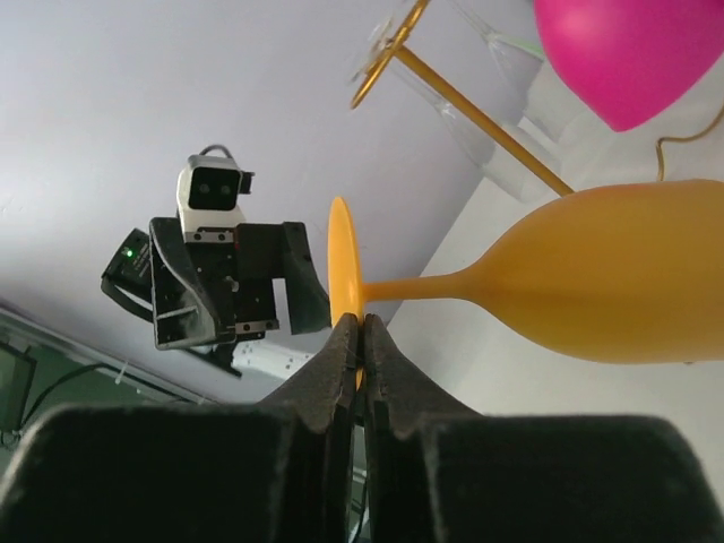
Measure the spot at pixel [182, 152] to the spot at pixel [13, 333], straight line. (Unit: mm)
417mm

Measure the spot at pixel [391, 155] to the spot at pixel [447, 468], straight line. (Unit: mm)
867mm

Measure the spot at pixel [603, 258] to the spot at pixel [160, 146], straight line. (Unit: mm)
779mm

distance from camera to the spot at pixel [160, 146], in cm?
76.4cm

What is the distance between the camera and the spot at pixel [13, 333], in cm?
73.7cm

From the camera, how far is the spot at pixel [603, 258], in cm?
16.1cm

